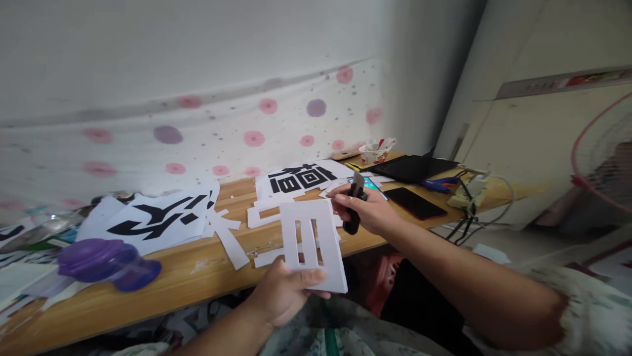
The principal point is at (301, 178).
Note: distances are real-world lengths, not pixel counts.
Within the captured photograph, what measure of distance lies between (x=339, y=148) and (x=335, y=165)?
0.592ft

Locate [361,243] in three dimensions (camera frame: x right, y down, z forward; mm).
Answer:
(133, 191, 347)

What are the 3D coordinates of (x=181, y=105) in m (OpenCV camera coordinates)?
(-0.400, -0.321, 0.520)

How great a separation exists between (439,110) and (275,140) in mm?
933

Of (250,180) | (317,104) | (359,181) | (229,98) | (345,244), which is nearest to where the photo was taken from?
(359,181)

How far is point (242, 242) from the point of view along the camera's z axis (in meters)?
0.40

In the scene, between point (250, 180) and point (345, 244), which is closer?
point (345, 244)

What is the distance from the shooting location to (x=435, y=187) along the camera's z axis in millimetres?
440

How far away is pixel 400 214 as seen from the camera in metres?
0.41

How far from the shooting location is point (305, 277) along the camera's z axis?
187 millimetres

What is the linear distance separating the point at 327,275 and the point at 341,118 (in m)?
0.78

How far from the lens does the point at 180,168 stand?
67.2cm

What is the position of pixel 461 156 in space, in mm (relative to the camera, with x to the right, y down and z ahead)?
(767, -140, 748)

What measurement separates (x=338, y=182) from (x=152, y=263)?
565 mm

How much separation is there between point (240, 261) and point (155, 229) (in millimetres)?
383

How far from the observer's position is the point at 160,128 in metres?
0.55

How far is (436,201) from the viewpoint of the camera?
1.368ft

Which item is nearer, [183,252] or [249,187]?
[183,252]

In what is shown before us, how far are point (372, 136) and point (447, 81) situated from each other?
0.51 meters

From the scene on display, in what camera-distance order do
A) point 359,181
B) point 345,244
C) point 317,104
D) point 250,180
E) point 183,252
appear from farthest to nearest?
point 250,180
point 317,104
point 183,252
point 345,244
point 359,181

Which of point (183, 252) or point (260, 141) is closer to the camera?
point (183, 252)

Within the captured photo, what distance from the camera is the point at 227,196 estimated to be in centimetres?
64.8

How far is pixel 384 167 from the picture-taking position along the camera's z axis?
0.72 m
